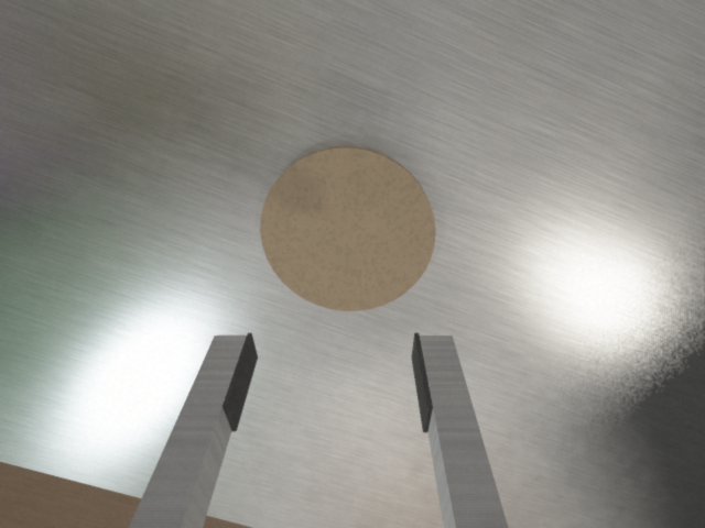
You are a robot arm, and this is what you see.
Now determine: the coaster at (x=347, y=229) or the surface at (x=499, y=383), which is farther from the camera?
The surface at (x=499, y=383), I'd say.
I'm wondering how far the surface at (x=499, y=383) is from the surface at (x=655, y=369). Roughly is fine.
My estimate is 9 cm.
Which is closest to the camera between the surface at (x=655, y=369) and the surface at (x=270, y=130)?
The closer one is the surface at (x=270, y=130).
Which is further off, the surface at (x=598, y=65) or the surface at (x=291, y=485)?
The surface at (x=291, y=485) is more distant.
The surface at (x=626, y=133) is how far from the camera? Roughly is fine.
About 16 cm from the camera.
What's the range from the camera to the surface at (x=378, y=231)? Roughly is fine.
18 cm, roughly.
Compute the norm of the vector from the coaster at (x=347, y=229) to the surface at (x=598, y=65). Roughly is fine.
roughly 13 cm
